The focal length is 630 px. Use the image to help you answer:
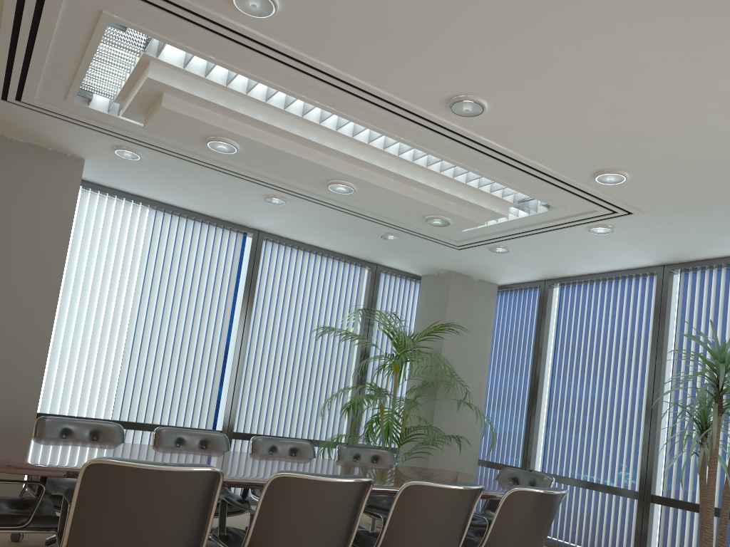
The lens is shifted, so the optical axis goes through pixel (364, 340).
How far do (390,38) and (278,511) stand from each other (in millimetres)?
2441

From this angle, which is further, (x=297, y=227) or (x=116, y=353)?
(x=297, y=227)

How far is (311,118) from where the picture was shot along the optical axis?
13.6 ft

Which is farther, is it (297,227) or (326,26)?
(297,227)

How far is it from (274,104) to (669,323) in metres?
4.40

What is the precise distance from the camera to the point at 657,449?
606cm

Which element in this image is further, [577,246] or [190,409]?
[190,409]

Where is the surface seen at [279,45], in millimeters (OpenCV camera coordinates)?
(-443, -1534, 3272)

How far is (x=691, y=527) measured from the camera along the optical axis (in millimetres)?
5773

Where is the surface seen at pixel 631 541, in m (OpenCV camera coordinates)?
(2.63, 1.99, 6.21)

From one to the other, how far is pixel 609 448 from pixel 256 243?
4.41 metres

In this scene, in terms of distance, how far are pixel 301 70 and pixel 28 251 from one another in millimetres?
3095

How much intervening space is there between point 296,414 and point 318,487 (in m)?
4.19

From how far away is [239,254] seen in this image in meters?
7.05

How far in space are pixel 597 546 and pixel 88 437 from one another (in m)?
4.99

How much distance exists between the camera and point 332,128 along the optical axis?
4.22m

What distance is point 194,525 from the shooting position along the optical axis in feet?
9.94

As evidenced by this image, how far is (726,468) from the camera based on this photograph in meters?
5.12

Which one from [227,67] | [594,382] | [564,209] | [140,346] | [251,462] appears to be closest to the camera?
[227,67]

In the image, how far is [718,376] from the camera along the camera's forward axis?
482 cm

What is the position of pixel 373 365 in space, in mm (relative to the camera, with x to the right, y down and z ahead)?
(105, 316, 8040)

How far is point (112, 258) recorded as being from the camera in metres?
6.33

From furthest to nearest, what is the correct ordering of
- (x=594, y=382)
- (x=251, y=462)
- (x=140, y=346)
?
(x=594, y=382), (x=140, y=346), (x=251, y=462)
